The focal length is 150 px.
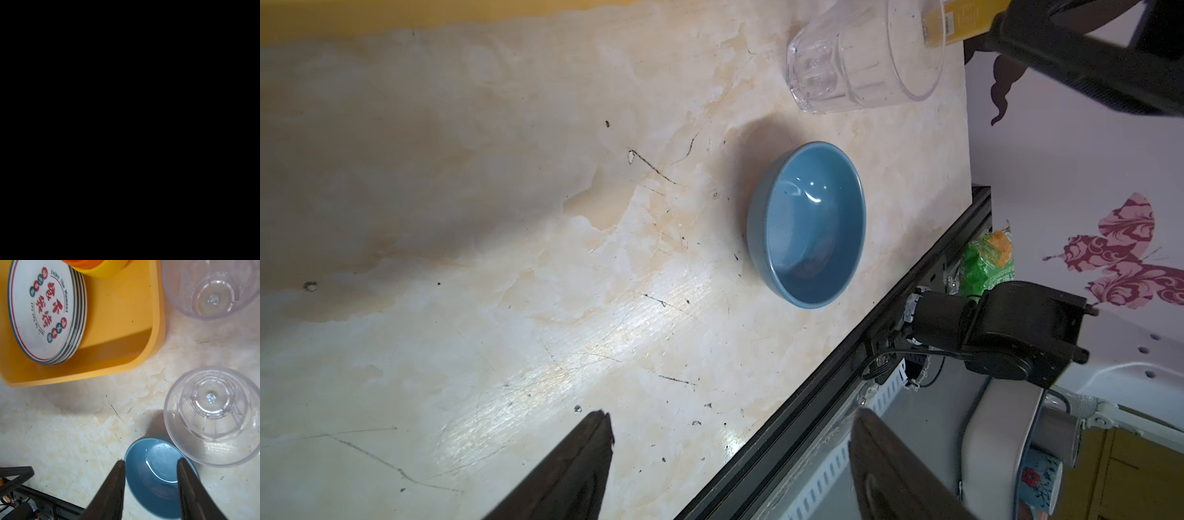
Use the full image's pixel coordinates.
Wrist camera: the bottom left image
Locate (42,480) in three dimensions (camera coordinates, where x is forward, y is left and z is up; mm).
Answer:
(462, 240, -239)

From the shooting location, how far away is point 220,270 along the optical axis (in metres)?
0.163

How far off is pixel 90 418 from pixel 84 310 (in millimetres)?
194

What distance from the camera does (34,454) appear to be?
18.23 inches

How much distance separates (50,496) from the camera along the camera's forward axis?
0.453m

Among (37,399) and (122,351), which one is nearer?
(122,351)

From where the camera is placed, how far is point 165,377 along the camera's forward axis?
223mm

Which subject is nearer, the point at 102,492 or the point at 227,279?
the point at 102,492

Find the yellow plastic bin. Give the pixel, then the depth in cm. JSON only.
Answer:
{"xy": [120, 334], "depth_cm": 25.1}

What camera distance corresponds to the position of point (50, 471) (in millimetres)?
435

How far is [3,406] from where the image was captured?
1.683 ft

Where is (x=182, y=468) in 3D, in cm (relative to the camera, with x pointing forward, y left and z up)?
(8.1, -3.0, -4.2)

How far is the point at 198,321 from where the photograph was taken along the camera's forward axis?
0.186m

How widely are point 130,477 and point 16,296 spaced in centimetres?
39.5

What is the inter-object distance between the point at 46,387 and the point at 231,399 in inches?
15.50

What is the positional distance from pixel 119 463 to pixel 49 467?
429 mm

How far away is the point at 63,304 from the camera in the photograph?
26.9 centimetres

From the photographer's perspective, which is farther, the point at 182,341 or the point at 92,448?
the point at 92,448
